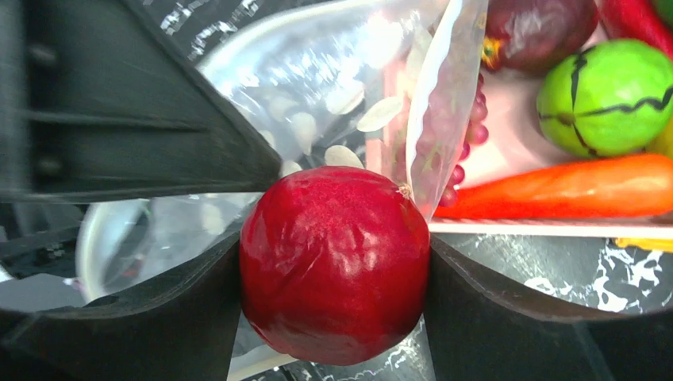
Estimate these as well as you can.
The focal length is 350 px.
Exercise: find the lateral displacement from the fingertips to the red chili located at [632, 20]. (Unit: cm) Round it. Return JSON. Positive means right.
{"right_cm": 21}
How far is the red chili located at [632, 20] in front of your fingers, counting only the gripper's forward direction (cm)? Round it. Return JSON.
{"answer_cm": 17}
